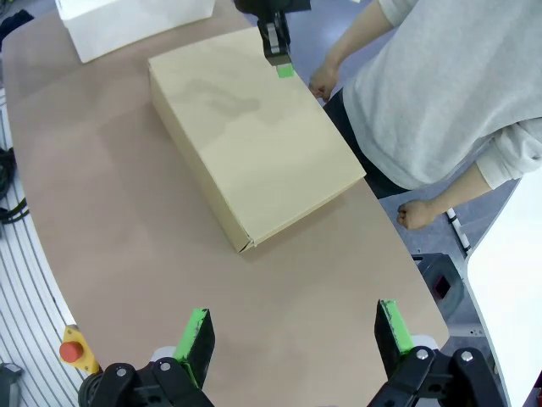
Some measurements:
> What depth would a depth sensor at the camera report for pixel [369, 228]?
Roughly 57.5 cm.
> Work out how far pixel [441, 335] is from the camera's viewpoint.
Roughly 55.3 cm.
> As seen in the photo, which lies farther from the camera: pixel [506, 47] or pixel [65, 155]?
Pixel [65, 155].
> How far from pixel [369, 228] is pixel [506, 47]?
Roughly 42.3 cm.
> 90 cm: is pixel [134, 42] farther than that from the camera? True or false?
False.
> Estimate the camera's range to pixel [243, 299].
Roughly 48.5 cm.
